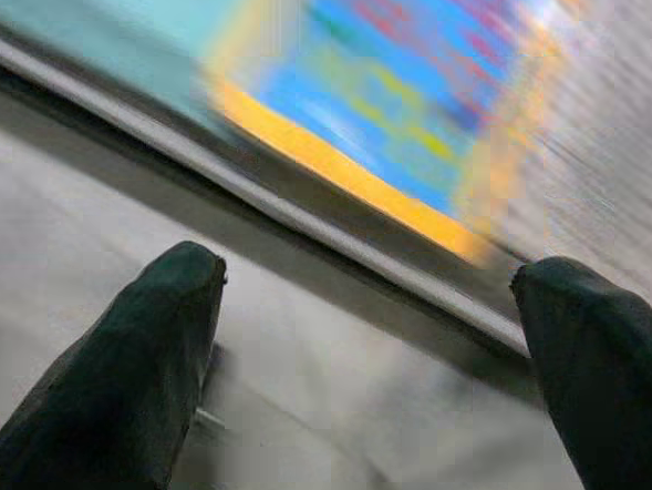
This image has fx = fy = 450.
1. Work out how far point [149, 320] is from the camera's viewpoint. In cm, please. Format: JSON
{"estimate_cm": 6.6}
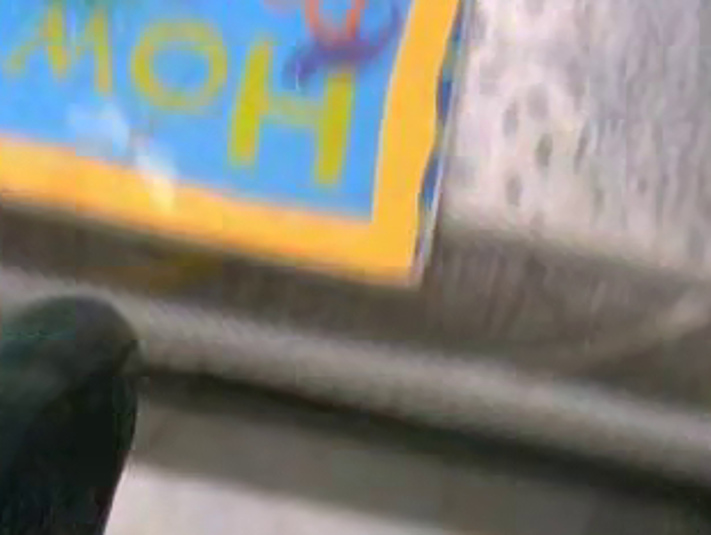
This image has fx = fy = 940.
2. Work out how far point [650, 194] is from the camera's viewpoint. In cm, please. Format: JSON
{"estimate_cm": 30.7}
